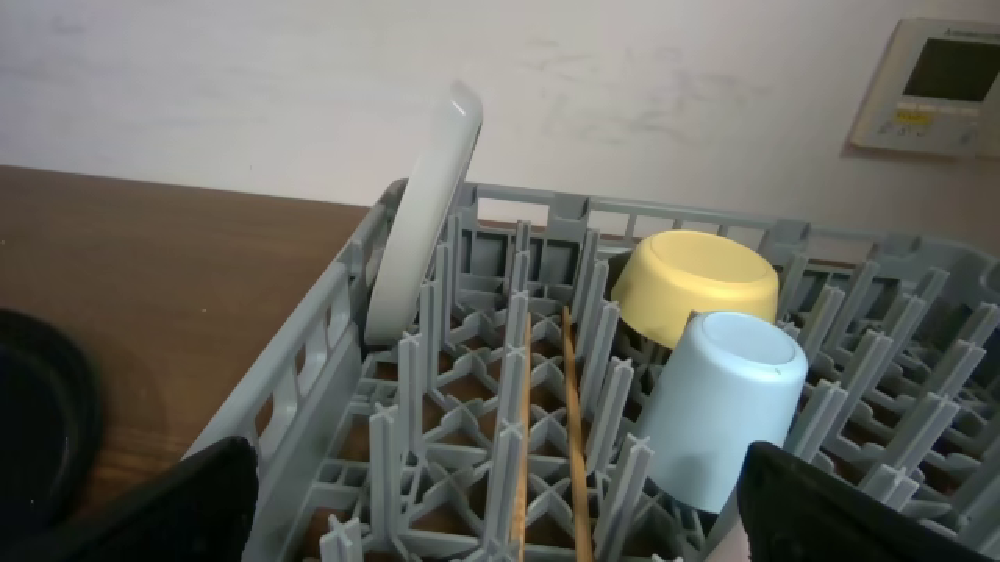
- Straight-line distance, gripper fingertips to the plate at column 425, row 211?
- 183 mm.
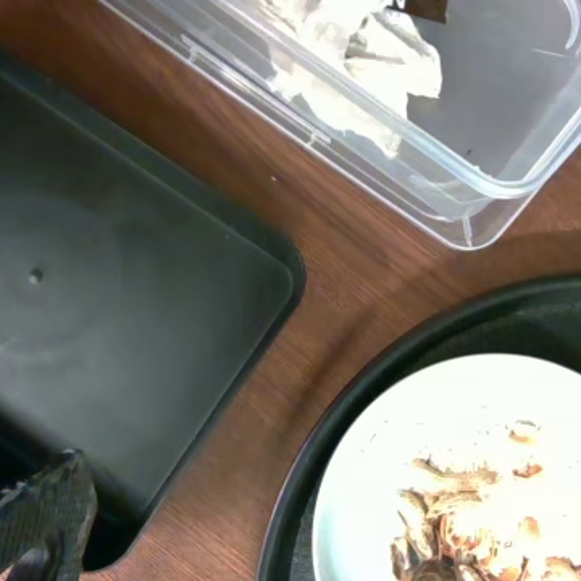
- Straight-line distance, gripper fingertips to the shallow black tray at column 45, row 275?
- 261 mm.
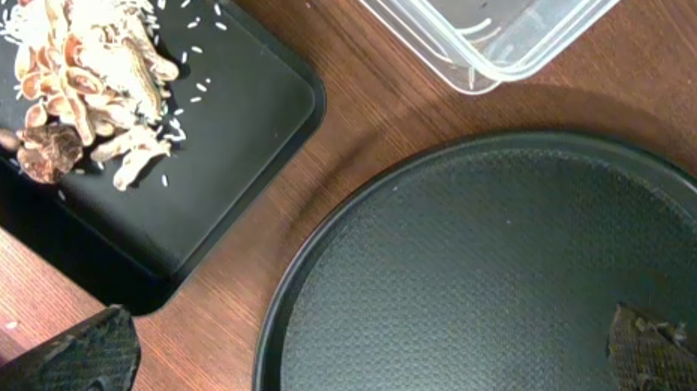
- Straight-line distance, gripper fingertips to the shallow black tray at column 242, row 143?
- 240 mm.
